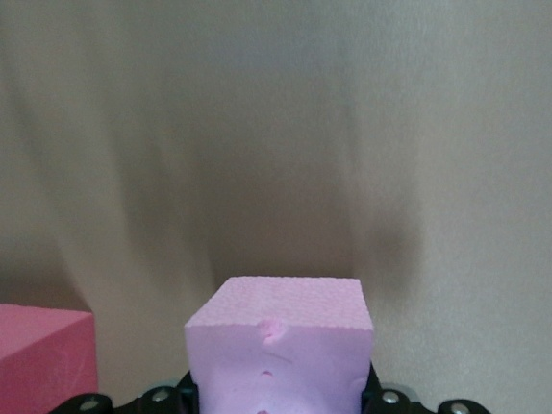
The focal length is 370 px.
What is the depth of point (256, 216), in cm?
18.4
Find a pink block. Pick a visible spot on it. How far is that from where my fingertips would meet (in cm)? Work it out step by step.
Where the fingertips would meet: at (287, 375), depth: about 16.4 cm
Pink block: at (279, 345), depth: about 11.3 cm
Forward = object depth - fingertip depth = 11.3 - 16.4 = -5.1 cm
Right of the fingertips: about 0.1 cm
Down from the fingertips: about -2.9 cm
Distance = sqrt(forward^2 + right^2 + down^2) = sqrt((-5.1)^2 + 0.1^2 + (-2.9)^2) = 5.9 cm
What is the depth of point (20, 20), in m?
0.19
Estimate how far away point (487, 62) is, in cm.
15.9
